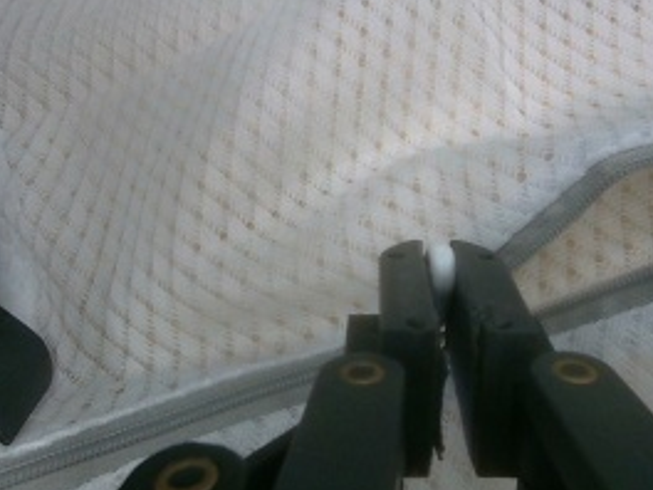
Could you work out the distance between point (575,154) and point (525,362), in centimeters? 7.6
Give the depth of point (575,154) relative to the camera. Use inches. 5.0
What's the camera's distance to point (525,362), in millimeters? 70
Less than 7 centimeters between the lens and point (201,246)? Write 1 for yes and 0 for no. 0
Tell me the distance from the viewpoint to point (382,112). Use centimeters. 14.3
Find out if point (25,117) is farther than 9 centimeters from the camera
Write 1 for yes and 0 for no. 1
